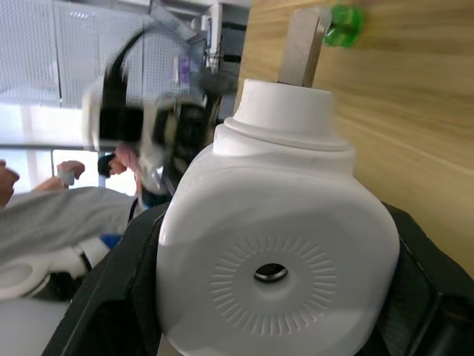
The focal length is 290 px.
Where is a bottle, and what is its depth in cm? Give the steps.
Pixel: (277, 257)
Opposite edges: (164, 217), (390, 217)
Apparent size = 390 − 164 = 226 px
Physical size ≈ 5.1 cm
Depth = focal length × physical size ÷ apparent size = 290 × 5.1 ÷ 226 = 6.5 cm
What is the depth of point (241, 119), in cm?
6.9
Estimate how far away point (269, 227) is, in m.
0.06
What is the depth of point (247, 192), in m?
0.06
